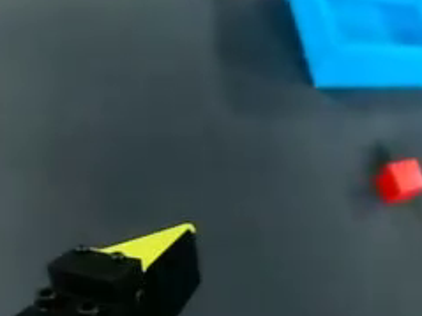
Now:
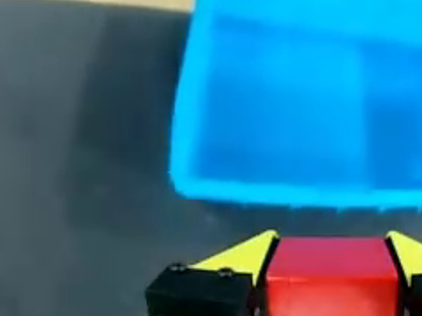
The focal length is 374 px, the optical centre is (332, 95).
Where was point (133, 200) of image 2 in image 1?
[277, 95]
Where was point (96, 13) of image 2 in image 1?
out of view
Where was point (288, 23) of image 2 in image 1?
out of view
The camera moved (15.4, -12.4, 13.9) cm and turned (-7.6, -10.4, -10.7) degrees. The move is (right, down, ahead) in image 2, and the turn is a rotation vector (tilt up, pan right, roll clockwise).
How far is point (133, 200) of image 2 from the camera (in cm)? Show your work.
Same point in image 1: (277, 95)
Lens distortion: too large to triangulate
Depth ≈ 22.3 cm
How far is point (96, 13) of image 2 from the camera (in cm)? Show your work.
Same point in image 1: out of view, so can't triangulate
Depth ≈ 26.8 cm
